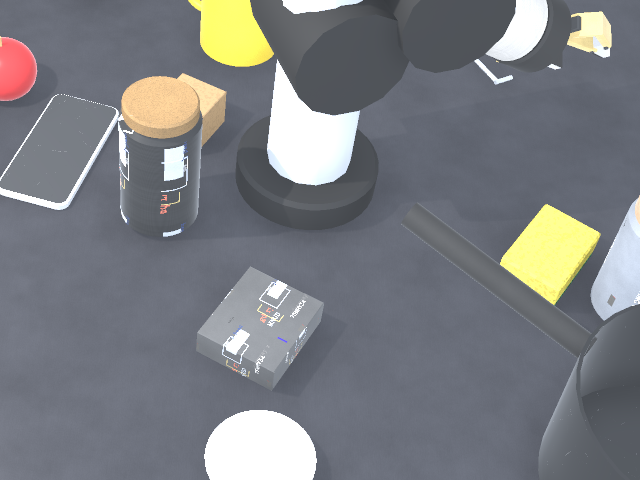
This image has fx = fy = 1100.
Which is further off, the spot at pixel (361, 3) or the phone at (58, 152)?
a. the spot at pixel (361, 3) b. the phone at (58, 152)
b
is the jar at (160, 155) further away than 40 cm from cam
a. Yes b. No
a
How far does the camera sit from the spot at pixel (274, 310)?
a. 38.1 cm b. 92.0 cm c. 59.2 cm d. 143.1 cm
b
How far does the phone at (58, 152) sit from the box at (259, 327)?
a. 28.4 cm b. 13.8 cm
a
